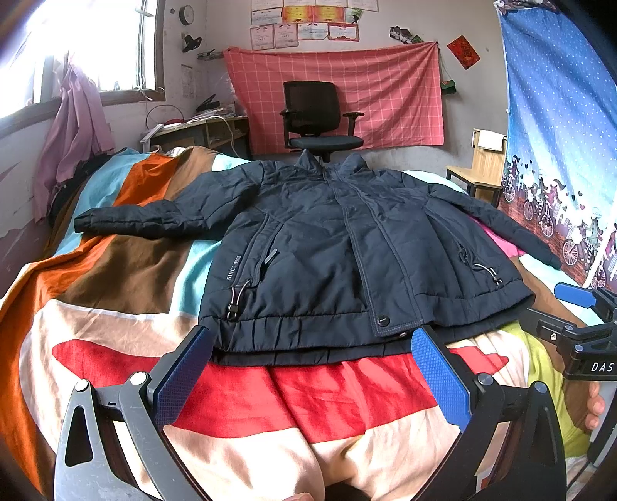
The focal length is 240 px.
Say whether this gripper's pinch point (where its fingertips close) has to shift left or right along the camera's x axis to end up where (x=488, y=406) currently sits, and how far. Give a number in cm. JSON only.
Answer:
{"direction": "right", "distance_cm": 5.7}

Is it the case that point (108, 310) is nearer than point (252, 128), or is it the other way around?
point (108, 310)

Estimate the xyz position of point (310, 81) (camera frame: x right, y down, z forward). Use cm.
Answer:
(0.6, -139.4, 147.0)

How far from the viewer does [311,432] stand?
0.163 m

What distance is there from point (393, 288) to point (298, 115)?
1717 mm

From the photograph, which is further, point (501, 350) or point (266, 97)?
point (266, 97)

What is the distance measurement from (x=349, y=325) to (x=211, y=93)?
214.2 centimetres

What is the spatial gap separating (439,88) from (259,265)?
7.597 ft

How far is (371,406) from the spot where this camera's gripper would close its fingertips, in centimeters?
12.1

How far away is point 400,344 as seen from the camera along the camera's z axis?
24.0cm

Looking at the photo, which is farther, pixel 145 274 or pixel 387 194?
pixel 387 194

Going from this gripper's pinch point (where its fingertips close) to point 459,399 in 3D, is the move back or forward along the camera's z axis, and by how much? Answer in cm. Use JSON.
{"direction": "back", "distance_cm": 7.1}

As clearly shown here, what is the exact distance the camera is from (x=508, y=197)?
2.827ft

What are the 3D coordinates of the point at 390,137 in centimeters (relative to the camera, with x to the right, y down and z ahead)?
(72.5, -109.7, 182.9)

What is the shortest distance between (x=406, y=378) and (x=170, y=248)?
1.355ft

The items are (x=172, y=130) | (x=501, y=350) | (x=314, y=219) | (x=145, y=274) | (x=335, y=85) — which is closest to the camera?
(x=501, y=350)

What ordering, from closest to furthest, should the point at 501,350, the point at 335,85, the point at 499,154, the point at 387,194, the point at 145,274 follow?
the point at 501,350 → the point at 145,274 → the point at 387,194 → the point at 499,154 → the point at 335,85

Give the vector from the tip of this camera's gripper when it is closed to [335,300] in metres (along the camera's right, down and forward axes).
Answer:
(0.029, 0.010, 0.133)

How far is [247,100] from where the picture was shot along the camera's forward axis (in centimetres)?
156.6

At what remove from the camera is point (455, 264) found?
296 mm

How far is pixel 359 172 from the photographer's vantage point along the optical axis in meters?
0.666

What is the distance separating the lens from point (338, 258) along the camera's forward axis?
30.8 cm

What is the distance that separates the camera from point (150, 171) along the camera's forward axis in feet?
1.809

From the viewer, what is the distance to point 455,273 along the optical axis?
11.33 inches

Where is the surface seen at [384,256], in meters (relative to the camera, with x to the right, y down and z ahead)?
(0.100, -0.006, 0.306)

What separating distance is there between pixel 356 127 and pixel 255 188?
166.6 cm
